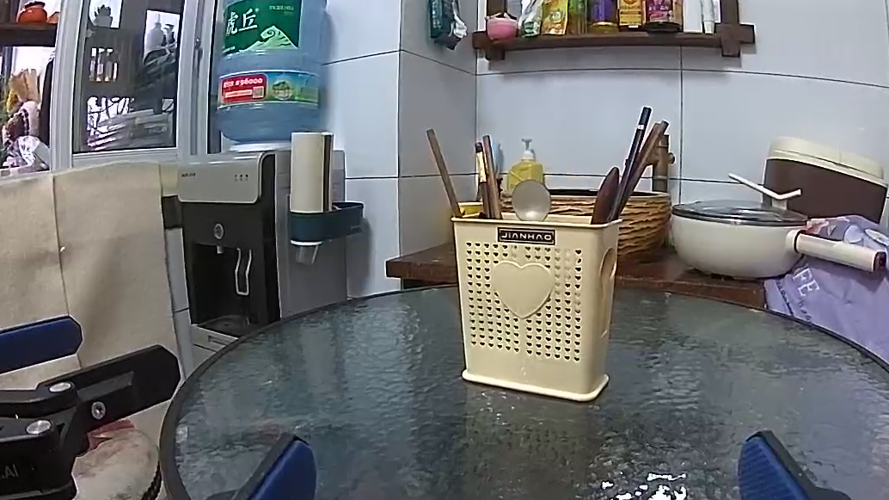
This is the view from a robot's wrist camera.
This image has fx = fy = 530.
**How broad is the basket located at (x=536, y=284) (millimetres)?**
138 mm

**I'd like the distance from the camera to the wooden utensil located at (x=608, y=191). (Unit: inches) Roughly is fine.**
17 in

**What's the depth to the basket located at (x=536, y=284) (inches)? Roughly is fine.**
18 in

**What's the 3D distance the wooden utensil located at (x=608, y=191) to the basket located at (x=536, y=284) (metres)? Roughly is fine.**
0.10 m

